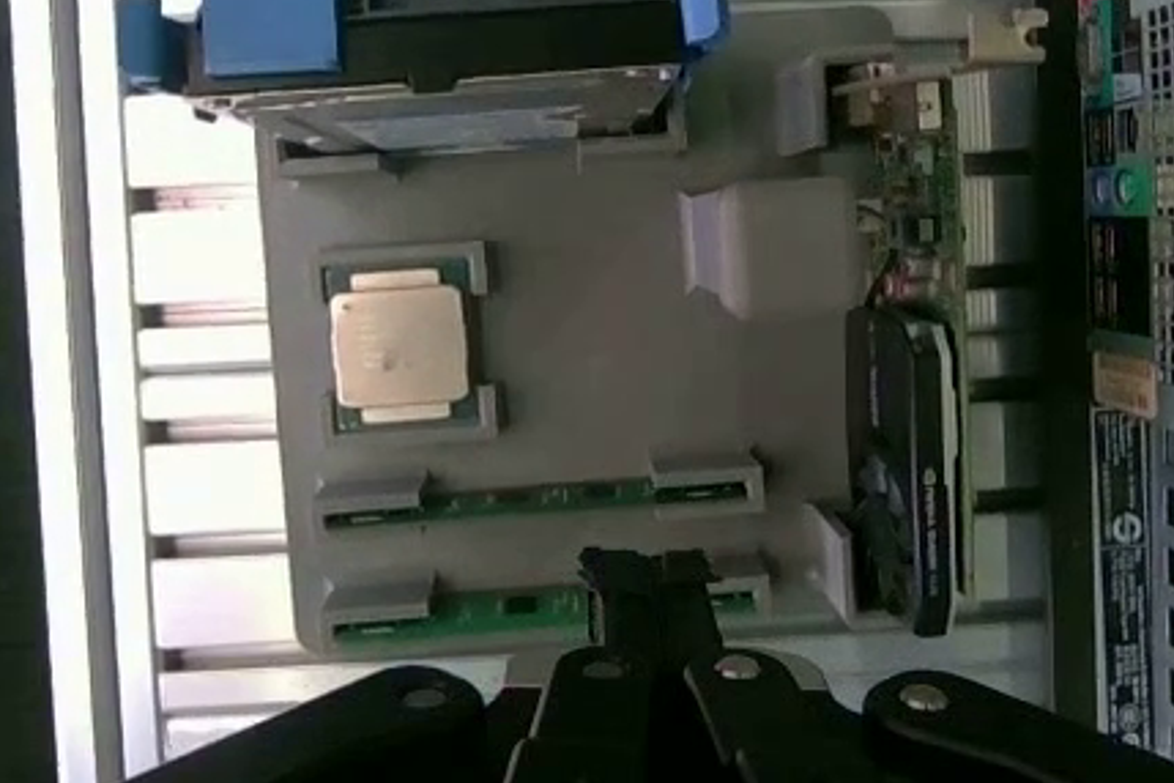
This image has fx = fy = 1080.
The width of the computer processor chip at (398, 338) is 43 millimetres.
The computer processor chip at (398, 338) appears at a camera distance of 349 millimetres.
